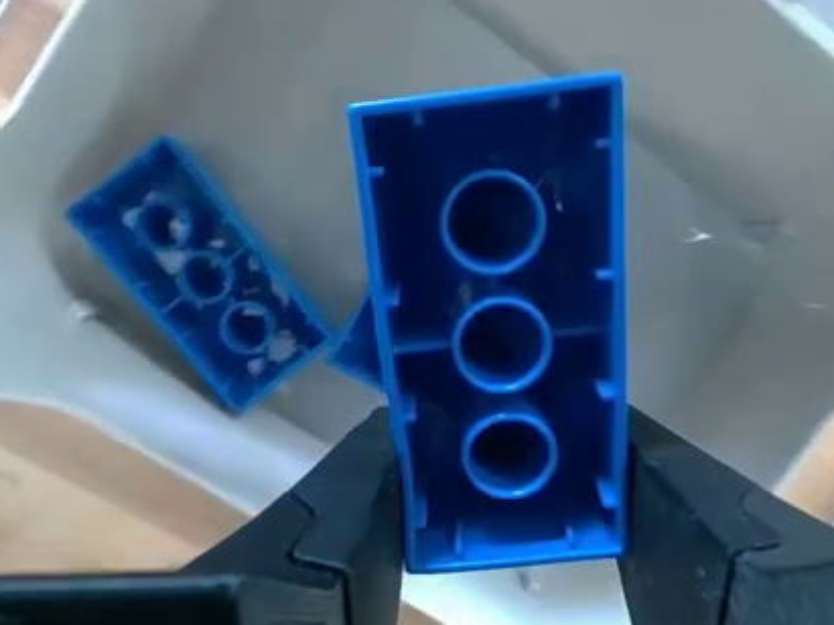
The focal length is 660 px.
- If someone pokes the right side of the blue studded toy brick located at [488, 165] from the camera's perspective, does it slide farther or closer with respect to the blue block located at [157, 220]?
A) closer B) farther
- A
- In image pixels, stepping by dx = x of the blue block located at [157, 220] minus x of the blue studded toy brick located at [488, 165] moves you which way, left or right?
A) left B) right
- A
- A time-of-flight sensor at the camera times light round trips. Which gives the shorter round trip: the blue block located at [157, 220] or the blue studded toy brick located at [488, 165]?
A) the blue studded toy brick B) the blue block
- A
